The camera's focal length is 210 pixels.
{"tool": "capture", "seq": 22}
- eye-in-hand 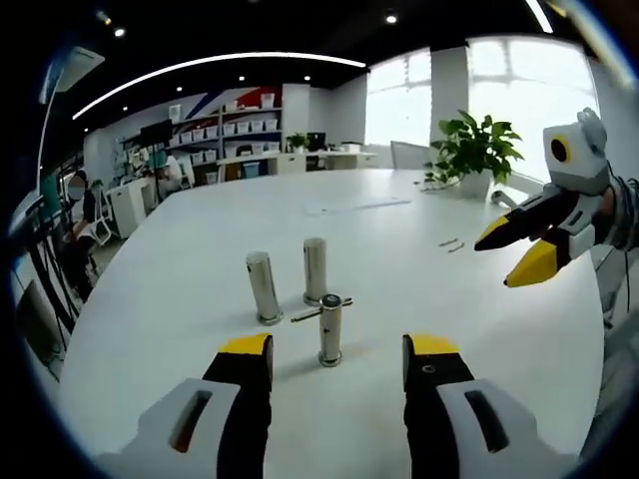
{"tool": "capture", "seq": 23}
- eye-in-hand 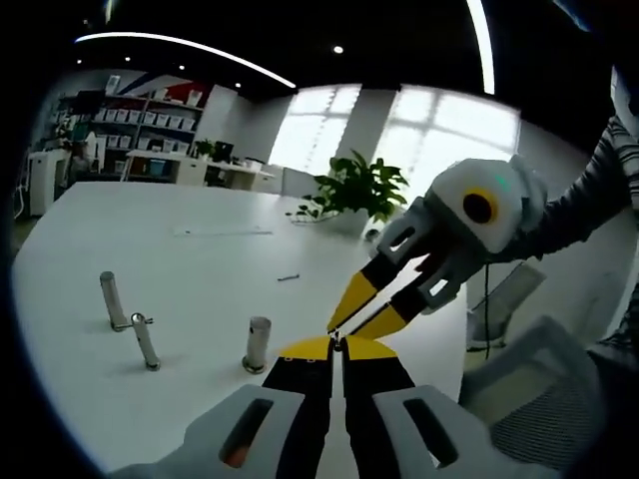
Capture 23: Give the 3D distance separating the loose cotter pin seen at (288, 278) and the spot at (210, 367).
Roughly 9.3 in in a straight line.

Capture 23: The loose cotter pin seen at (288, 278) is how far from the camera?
About 15.2 in from the camera.

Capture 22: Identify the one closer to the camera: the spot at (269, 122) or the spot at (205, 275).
The spot at (205, 275), I think.

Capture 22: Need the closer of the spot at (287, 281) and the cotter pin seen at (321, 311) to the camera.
That would be the cotter pin seen at (321, 311).

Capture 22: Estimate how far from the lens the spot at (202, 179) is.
Depth: 160.9 in.

